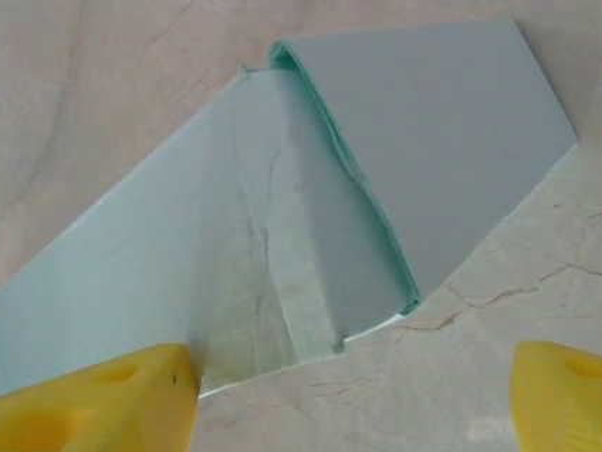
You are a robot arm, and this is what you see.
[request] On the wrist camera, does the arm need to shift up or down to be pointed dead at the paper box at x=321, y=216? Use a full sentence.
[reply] As shown by the wrist cam, the gripper reaches the paper box at x=321, y=216 in aim by moving up.
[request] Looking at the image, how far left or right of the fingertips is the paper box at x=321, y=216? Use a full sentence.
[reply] To be in line with the paper box at x=321, y=216, the fingertips should slide 0.2 inches to the left.
